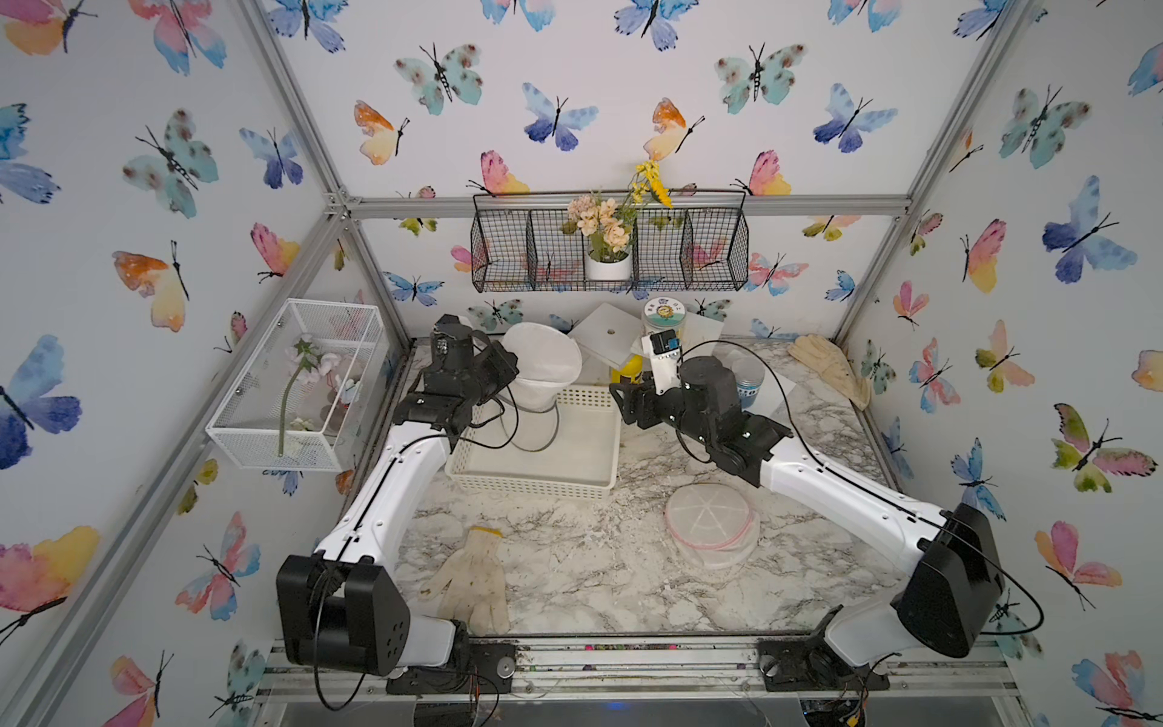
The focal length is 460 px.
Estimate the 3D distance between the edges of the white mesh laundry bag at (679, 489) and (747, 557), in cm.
17.8
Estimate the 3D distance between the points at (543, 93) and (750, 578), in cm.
96.7
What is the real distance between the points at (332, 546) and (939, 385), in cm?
105.4
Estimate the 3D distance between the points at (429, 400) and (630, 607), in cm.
52.2
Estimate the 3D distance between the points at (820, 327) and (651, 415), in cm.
77.5
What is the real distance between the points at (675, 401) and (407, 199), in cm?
72.8
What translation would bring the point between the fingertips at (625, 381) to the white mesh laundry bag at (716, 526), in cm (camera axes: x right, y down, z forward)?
17.3, 26.8, 6.6
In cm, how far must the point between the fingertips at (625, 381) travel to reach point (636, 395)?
9.3
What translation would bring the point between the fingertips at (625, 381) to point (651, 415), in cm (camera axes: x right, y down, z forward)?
3.5, 5.2, -8.2
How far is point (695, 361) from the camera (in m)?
0.615
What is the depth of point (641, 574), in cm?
85.2
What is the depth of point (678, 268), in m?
1.018
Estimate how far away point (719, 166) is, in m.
0.936
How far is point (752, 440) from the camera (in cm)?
57.1
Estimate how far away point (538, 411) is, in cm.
85.7
